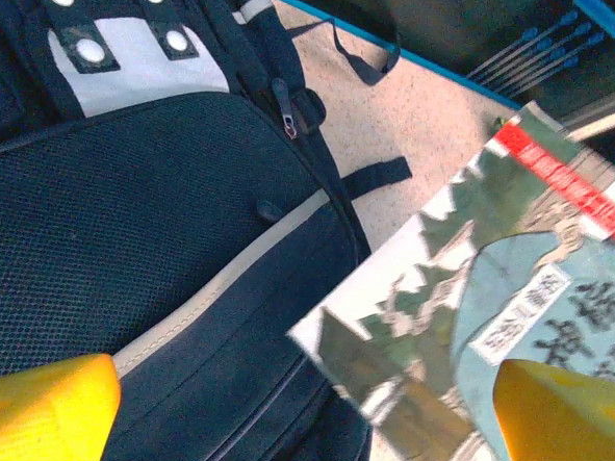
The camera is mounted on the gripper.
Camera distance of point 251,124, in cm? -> The camera is 26 cm from point 251,124.
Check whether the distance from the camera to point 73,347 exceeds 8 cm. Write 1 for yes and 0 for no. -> 1
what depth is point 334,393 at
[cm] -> I'd estimate 24 cm.
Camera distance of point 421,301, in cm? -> Close to 19 cm.
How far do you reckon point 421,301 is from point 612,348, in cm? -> Roughly 9 cm in a straight line.
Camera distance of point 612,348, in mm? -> Approximately 181 mm.
